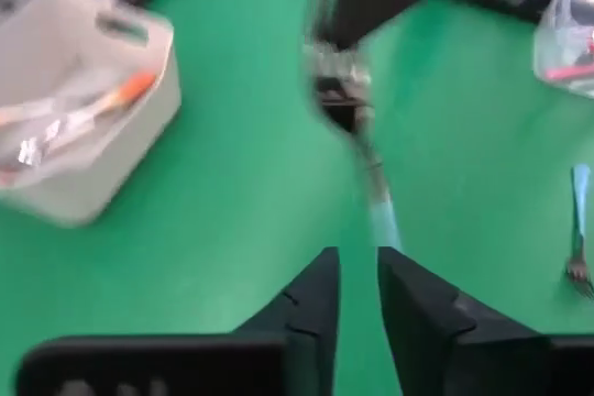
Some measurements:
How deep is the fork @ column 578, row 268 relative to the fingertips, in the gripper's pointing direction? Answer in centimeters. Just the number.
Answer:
20.5
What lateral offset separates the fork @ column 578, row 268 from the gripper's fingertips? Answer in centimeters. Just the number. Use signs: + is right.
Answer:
+23.5
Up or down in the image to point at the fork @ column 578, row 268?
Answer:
down
